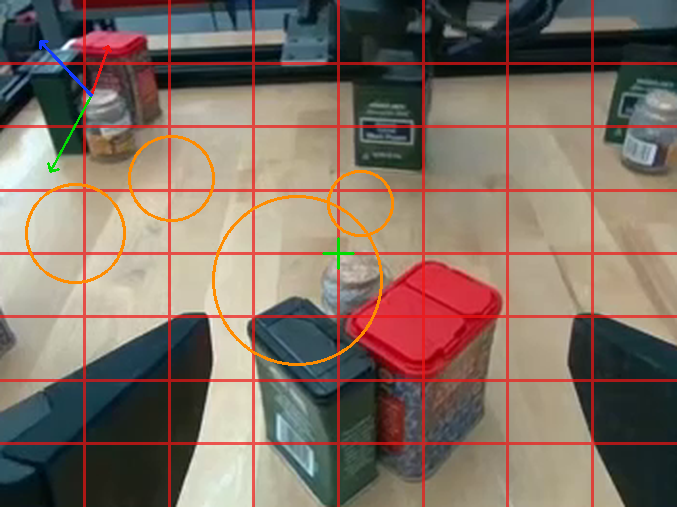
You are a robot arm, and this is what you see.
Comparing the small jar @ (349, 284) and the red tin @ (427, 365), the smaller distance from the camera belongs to the red tin.
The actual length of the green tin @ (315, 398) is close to 9.7 centimeters.
